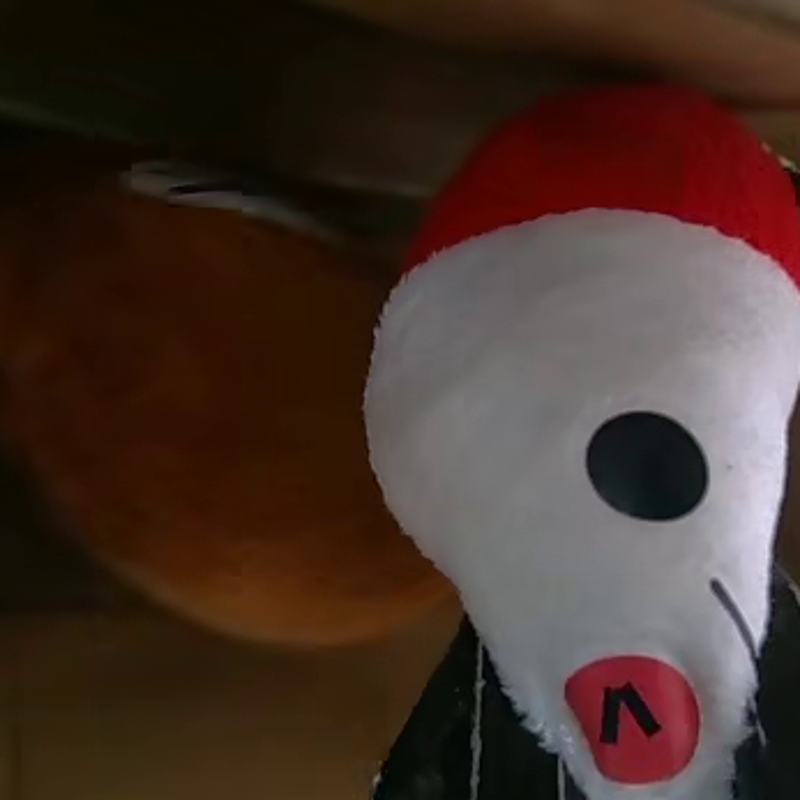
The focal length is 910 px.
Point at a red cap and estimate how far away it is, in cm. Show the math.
Pixel: (623, 157)
Endpoints: (459, 168), (797, 201)
Size in pixels = √((797 − 459)² + (201 − 168)²) = 340 px
True size ≈ 3.0 cm
Distance = focal length × true size ÷ size in pixels = 910 × 3.0 ÷ 340 = 8.0 cm
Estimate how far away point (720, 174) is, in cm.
7.7
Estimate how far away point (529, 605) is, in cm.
6.7
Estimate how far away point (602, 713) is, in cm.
6.4
